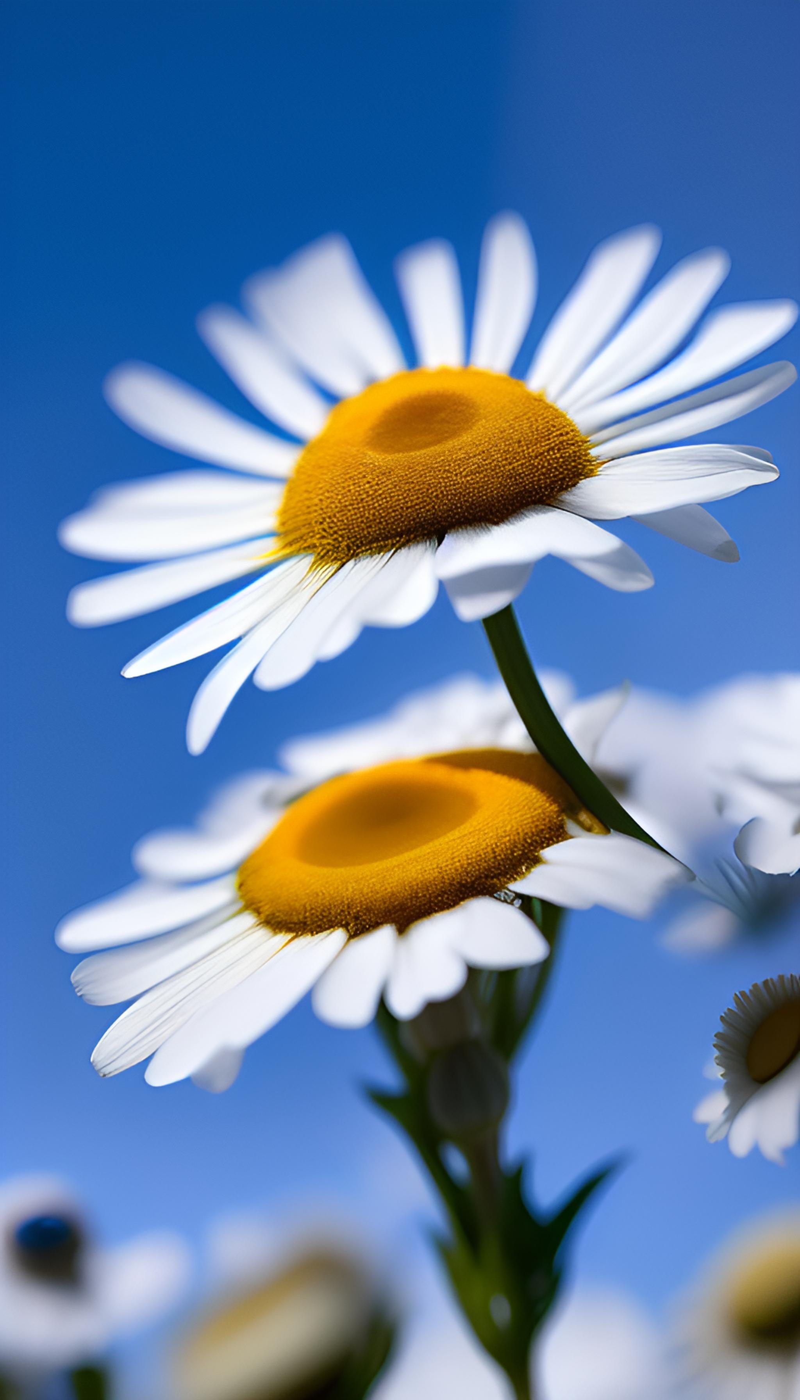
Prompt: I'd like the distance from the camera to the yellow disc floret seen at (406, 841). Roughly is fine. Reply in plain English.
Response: Depth: 10 centimeters.

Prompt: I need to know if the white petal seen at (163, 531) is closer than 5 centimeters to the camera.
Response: nope

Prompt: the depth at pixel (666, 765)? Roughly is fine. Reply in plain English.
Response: Somewhere near 13 centimeters.

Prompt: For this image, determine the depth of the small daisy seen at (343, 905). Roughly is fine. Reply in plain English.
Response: Around 9 centimeters.

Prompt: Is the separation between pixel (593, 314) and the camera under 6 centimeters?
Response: nope

